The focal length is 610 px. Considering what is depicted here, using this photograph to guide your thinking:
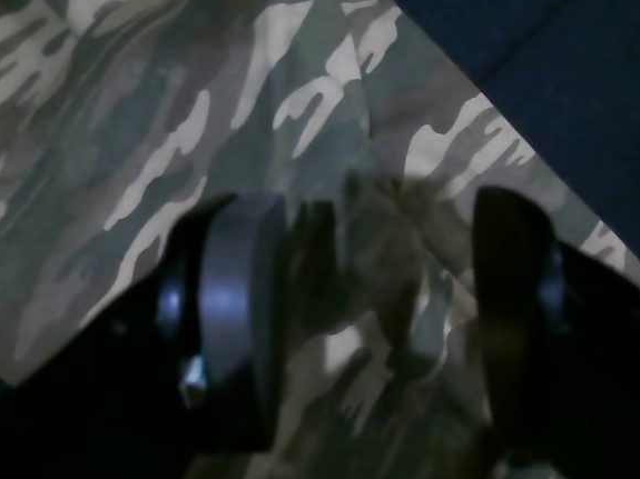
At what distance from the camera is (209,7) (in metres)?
0.207

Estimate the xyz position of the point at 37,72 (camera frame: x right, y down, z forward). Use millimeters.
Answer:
(-89, -53, 203)

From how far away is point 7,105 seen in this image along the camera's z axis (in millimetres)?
202

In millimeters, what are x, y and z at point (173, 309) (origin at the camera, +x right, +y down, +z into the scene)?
(-19, 9, 80)

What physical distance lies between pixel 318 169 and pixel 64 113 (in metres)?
0.082

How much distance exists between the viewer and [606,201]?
0.718ft

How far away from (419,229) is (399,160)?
25mm

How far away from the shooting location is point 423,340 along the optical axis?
0.653 feet

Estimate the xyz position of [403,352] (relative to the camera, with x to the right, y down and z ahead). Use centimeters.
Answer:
(2.8, 3.8, 20.0)

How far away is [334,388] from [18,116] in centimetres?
13.3

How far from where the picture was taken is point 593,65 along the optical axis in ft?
0.727

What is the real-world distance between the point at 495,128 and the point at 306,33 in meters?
0.075

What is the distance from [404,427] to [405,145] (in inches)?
3.81

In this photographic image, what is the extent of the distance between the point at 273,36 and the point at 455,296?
0.108 meters

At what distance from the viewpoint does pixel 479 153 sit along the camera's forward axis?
0.709 ft

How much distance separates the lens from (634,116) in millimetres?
221

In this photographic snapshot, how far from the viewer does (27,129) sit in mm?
201

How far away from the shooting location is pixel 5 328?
7.88 inches
